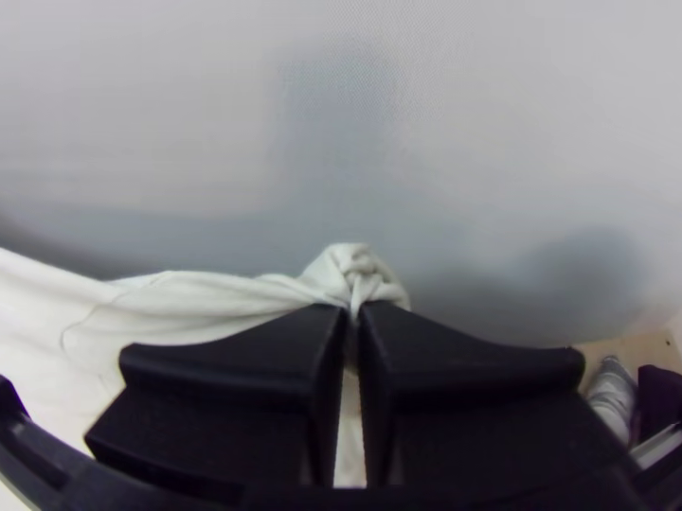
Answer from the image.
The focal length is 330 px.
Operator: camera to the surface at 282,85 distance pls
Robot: By my estimate, the surface at 282,85 is 14.0 centimetres from the camera.
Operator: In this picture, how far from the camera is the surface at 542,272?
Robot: Relative to the camera, the surface at 542,272 sits at a depth of 23.6 centimetres.
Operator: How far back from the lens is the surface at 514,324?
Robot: The distance between the lens and the surface at 514,324 is 28.5 centimetres.
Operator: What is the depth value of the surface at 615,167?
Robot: From where the picture was taken, the surface at 615,167 is about 16.1 centimetres away.
